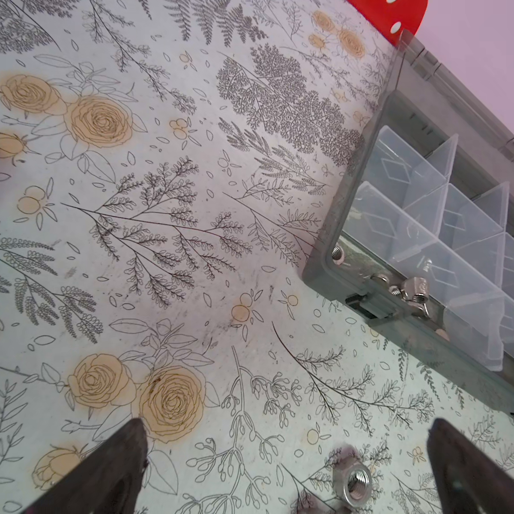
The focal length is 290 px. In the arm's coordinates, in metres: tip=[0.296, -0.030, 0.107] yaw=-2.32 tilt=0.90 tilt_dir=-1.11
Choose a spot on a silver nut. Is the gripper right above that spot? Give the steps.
Silver nut: pixel (352, 483)
Where the gripper would land: (220, 413)
Offset right in the image ≈ 0.093 m
Offset up in the image ≈ -0.044 m
Image right, in the arm's axes = (cos(yaw), sin(yaw)) = (cos(-2.32), sin(-2.32)) = (-0.681, -0.732)
Image up, in the arm's axes = (-sin(yaw), cos(yaw)) = (0.732, -0.681)
Move = offset right × image right + offset up × image up = 0.093 × (-0.681, -0.732) + (-0.044) × (0.732, -0.681) = (-0.096, -0.038) m
New position = tip + move = (0.296, -0.030) + (-0.096, -0.038) = (0.200, -0.068) m
Length of the move = √((-0.096)² + (-0.038)²) = 0.103 m
Lined up (within 0.02 m)? 0.103 ≥ 0.02, so no
